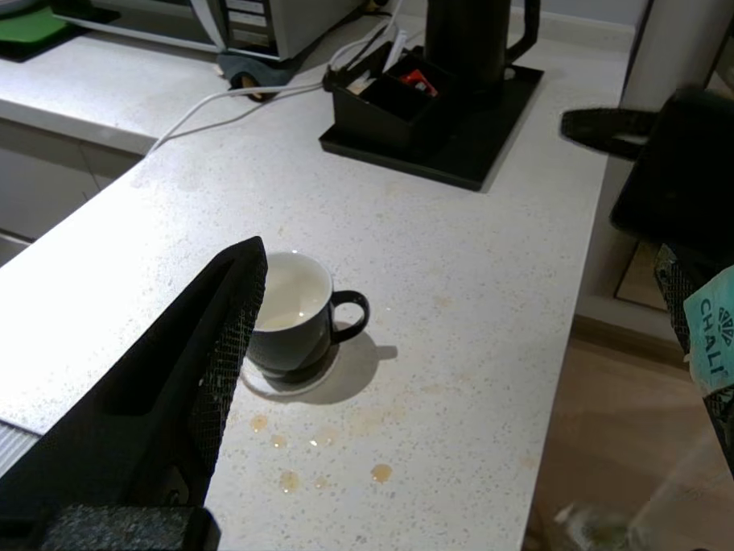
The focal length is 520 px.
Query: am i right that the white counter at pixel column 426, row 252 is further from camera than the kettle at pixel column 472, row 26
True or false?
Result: false
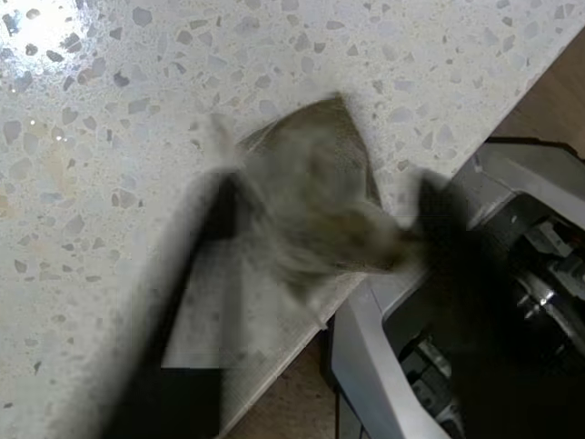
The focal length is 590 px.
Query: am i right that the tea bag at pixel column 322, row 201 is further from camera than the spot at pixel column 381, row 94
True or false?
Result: false
